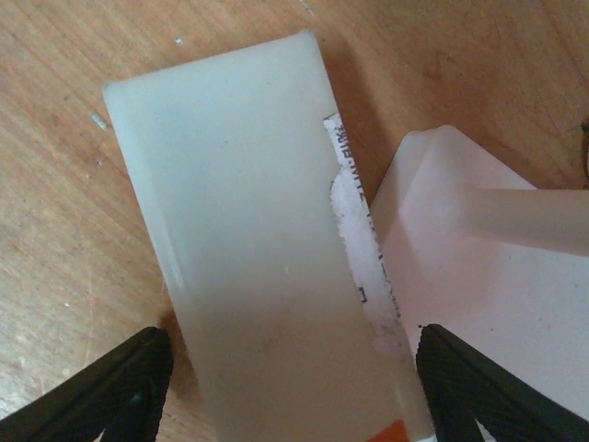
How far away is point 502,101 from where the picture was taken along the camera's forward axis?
0.411 ft

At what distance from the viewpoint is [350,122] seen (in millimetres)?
109

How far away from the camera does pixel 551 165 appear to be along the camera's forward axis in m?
0.135

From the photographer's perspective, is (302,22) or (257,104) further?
(302,22)

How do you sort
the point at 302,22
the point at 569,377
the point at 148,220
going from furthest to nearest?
the point at 569,377 → the point at 302,22 → the point at 148,220

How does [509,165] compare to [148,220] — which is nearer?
[148,220]

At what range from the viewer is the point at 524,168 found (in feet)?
0.430

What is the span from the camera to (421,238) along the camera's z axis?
0.102 metres

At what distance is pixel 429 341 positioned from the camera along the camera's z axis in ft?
0.258

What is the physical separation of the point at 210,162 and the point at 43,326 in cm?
6.1

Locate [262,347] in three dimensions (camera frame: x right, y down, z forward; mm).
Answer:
(-6, 28, 77)

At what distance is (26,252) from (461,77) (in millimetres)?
138

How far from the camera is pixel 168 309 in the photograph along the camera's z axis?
0.322ft

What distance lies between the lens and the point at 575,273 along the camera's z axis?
0.403 ft

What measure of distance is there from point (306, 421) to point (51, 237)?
0.075 meters

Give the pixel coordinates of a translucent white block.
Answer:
(249,222)

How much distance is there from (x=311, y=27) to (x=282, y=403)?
99 mm

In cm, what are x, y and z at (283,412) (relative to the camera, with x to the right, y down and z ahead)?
(-0.2, 4.2, 7.7)
